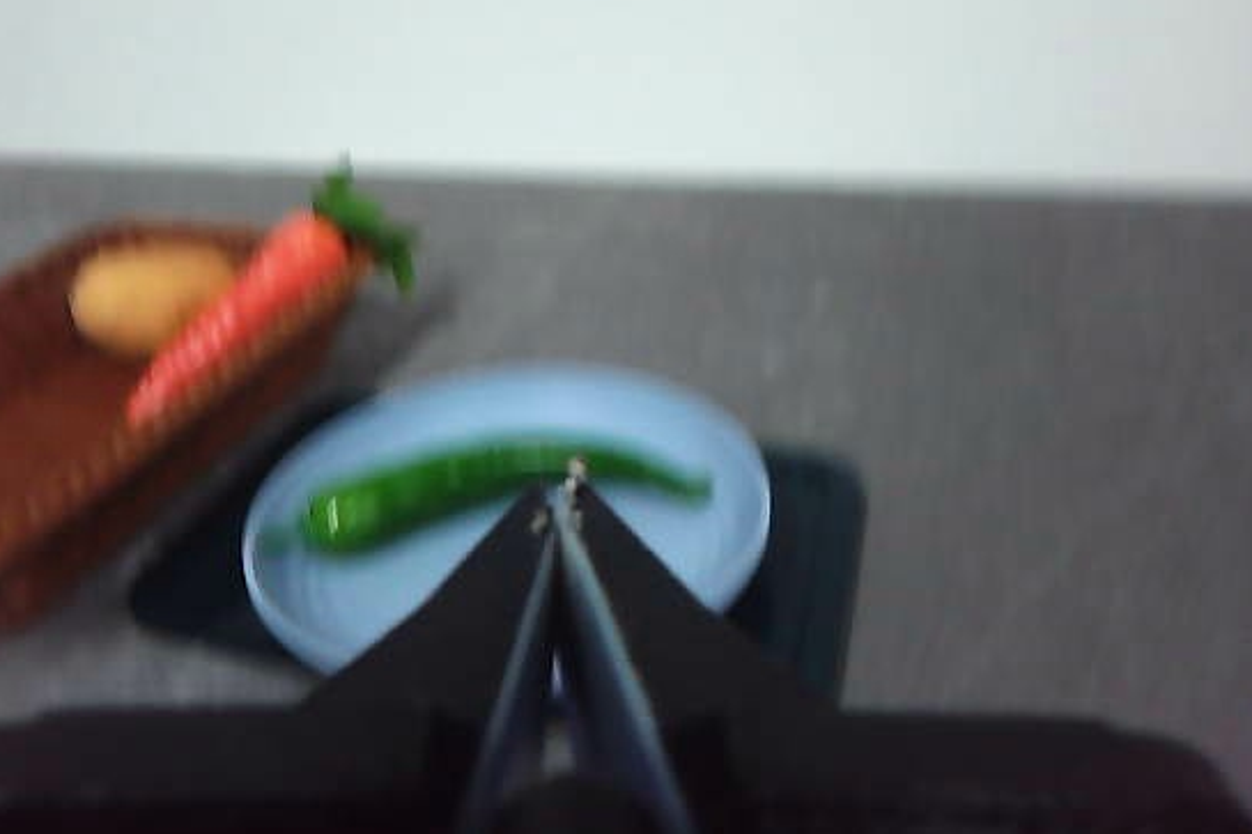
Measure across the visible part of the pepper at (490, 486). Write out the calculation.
Actual size: about 14.5 cm
Edge pixels: (299, 517), (660, 459)
Apparent size = sqrt((660 - 299)^2 + (517 - 459)^2) = 366 px
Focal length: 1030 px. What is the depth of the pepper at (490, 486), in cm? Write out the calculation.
Distance from the camera = focal length * actual size / apparent size = 1030 * 14.5 / 366 = 40.8 cm
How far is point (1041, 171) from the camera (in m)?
0.689
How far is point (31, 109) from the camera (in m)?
0.918
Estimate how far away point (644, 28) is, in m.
0.723
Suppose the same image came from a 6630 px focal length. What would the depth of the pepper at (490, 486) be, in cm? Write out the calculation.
Distance from the camera = focal length * actual size / apparent size = 6630 * 14.5 / 366 = 262.7 cm
